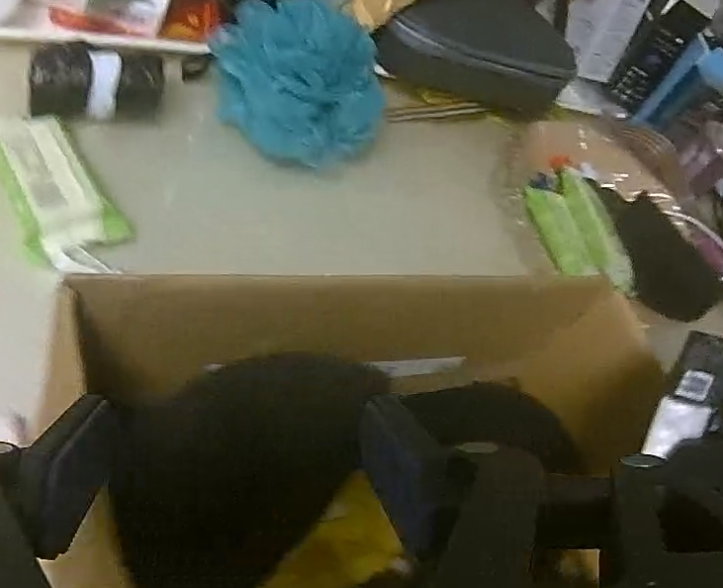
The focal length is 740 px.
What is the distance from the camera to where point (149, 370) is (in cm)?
26.8

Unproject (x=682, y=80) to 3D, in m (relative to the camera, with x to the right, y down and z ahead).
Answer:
(0.376, -0.233, 0.760)

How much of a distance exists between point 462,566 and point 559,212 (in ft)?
1.858

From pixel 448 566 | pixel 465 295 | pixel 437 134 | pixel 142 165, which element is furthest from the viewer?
pixel 437 134

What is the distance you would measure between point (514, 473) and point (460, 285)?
0.200 m

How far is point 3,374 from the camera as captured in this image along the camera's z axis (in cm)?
35.5

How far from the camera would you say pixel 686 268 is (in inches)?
24.57

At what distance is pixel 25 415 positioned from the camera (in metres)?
0.350

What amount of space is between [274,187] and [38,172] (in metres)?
0.177

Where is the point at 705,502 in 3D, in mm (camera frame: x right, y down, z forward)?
(47, 28, 89)

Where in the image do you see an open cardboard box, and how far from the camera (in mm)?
(344, 317), 286 mm

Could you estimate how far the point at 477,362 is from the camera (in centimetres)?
36.2

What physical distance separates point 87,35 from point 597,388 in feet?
1.404

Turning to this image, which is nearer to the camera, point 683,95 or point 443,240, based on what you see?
point 443,240

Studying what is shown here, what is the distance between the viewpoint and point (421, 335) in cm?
31.8

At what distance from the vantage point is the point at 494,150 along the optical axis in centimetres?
68.1

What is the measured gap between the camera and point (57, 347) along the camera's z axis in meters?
0.210

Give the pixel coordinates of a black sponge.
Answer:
[234, 516]

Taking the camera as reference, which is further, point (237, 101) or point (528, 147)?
point (528, 147)
